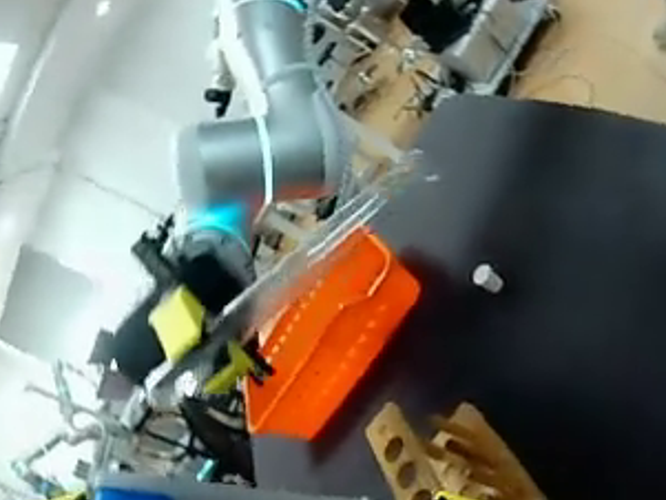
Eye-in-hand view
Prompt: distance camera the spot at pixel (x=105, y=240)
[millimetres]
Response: ~5092 millimetres.

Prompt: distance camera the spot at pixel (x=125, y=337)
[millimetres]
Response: ~326 millimetres.

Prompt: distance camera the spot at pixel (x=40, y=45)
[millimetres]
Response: ~2938 millimetres.

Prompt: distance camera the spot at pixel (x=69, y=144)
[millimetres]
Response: ~4631 millimetres.

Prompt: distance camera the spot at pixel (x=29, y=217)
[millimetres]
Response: ~4663 millimetres.

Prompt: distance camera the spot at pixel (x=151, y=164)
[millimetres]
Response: ~4931 millimetres.

